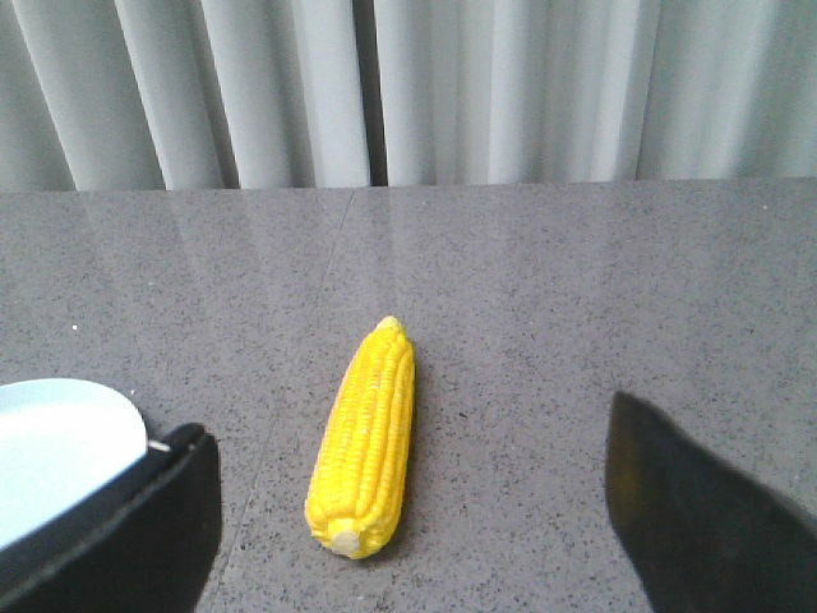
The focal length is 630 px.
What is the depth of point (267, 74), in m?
0.678
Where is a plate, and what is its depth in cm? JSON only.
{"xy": [72, 433], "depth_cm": 41.1}
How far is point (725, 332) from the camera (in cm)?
46.8
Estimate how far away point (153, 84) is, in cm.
67.0
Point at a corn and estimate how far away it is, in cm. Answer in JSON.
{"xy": [352, 503], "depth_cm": 30.6}
